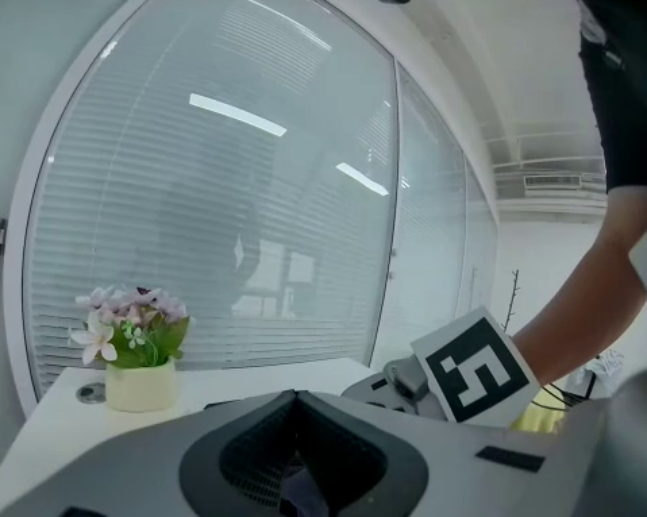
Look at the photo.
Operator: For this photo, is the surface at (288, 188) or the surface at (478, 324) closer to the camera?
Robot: surface at (478, 324)
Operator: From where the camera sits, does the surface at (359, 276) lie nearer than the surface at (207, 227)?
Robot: no
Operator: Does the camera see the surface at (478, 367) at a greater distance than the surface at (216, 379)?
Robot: no
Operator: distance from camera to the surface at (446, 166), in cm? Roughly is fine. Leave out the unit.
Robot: 125
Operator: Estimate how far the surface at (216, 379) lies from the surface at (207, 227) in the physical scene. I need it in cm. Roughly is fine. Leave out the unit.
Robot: 34
